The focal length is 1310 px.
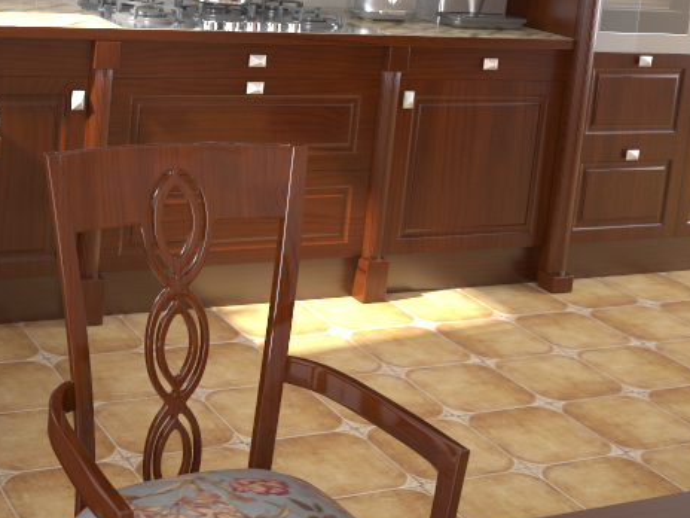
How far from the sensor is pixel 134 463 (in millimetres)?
2843

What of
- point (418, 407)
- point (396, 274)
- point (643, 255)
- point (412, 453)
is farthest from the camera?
point (643, 255)

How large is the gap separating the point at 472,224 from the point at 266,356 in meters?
2.60

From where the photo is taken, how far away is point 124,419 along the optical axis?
304 centimetres

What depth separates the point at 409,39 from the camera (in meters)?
3.80

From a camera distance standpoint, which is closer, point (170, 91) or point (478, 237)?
point (170, 91)

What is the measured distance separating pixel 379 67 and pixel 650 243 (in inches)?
51.8

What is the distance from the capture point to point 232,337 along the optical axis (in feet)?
11.9

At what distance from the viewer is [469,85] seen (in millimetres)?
4003

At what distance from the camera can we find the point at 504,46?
3975mm

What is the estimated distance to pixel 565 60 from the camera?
416cm

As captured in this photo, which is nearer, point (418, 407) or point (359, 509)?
point (359, 509)

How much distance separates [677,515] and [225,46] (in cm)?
256

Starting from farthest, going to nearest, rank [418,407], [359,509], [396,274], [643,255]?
[643,255] > [396,274] > [418,407] > [359,509]

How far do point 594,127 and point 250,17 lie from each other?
1.23 metres

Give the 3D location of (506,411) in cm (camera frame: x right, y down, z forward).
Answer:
(39, 37, 335)

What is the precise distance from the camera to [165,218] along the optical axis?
3.63m

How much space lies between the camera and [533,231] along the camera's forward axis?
430 centimetres

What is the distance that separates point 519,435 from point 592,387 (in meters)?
0.43

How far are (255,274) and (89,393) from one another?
236cm

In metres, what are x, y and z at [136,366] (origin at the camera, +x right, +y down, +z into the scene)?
(-0.53, 0.27, 3.34)

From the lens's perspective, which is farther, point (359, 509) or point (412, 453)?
point (412, 453)

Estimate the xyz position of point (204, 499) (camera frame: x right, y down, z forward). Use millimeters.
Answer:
(-152, 254, 1448)
